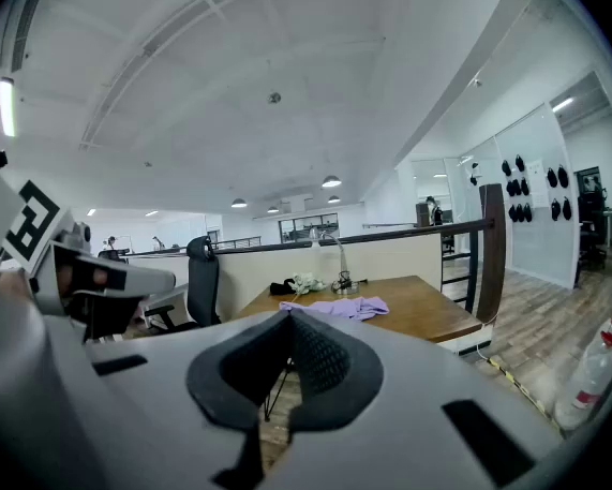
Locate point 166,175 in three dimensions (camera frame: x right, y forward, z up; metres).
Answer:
(-3.594, 3.079, 1.764)

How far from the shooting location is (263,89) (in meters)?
1.867

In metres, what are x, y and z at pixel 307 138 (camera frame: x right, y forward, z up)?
(0.067, 3.502, 2.601)

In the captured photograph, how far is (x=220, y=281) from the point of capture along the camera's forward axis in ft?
4.067

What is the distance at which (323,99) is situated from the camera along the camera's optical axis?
7.599ft

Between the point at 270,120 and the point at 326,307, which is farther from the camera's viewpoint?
the point at 270,120

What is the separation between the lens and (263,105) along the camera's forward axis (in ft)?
7.367

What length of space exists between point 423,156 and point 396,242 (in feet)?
11.275

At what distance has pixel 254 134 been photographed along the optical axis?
3.040 m

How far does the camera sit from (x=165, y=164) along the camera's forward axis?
9.260 feet

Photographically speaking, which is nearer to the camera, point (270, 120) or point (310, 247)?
point (310, 247)

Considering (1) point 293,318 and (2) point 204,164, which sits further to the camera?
(2) point 204,164

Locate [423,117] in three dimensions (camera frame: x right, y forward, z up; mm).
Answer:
(1380, 1305, 1395)

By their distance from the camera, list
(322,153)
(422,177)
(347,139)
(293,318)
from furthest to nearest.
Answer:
(322,153) > (347,139) > (422,177) > (293,318)

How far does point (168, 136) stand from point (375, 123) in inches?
170.15

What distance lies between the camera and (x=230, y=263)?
1.201 m

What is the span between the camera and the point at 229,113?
7.329 feet

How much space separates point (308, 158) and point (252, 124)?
2.013m

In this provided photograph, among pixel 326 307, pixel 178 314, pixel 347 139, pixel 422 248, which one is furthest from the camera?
pixel 347 139

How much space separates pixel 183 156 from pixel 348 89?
4.039 metres

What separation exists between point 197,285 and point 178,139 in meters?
3.550

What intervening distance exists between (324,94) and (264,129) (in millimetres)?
1454

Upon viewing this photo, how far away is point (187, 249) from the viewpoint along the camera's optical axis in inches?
41.70
